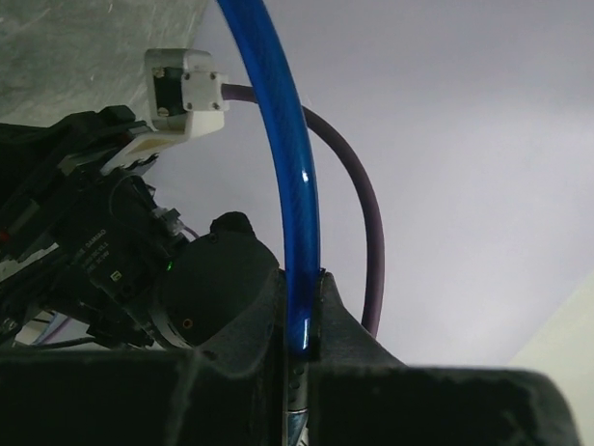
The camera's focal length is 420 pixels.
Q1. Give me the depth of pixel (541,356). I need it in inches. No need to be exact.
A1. Depth: 38 in.

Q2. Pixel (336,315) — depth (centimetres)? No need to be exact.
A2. I'd say 10 cm.

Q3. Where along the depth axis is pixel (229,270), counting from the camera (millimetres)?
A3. I'd say 195 mm.

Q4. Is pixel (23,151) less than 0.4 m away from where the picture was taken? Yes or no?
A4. yes

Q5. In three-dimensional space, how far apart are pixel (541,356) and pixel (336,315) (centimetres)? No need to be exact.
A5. That's roughly 108 cm.

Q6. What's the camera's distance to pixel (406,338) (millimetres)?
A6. The camera is 903 mm from pixel (406,338).

